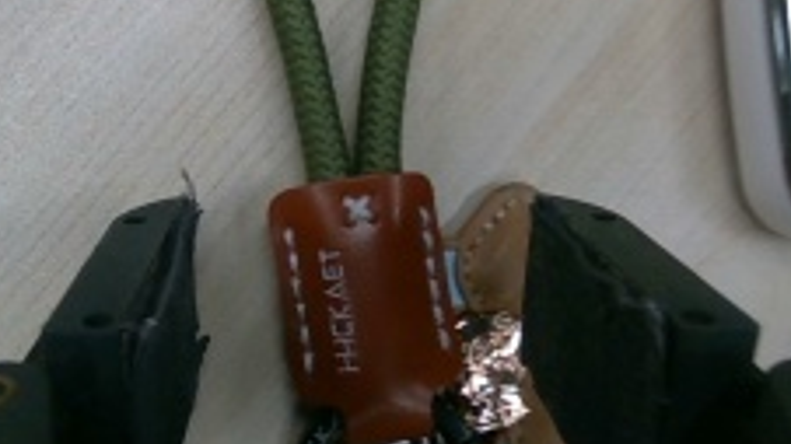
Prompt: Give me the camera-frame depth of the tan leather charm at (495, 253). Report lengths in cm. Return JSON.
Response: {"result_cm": 12.4}

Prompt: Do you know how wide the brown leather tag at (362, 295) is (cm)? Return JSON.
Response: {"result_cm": 2.4}

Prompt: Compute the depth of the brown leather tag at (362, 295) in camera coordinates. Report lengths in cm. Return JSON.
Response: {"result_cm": 11.2}

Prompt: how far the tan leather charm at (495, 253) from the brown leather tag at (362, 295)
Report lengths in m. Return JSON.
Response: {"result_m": 0.026}

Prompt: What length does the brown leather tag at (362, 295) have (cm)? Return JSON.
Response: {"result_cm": 3.9}

